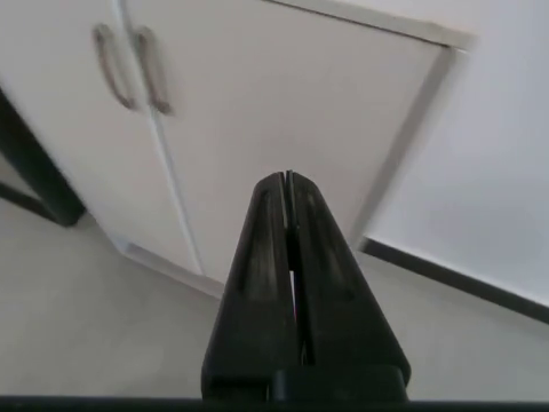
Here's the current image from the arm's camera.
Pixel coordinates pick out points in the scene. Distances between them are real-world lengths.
1. how far is it the spot at (92, 152) to the spot at (111, 153)
No need to be exact. Spell it out.
two inches
2. distance the spot at (253, 172) and the spot at (112, 169)
No need to be exact. Spell it out.
twelve inches
3. For the log: distance between the spot at (102, 232) and the spot at (74, 195)? No need to be exact. Spell it out.
five inches
4. Need depth of the spot at (111, 153) from the camera. No need to be exact. Spell it out.
twenty-three inches
5. What's the camera depth reading for the spot at (112, 169)? No need to be exact. Spell it out.
twenty-five inches
6. Estimate the camera's range to the spot at (102, 232). No need to be exact. Spell it out.
forty inches
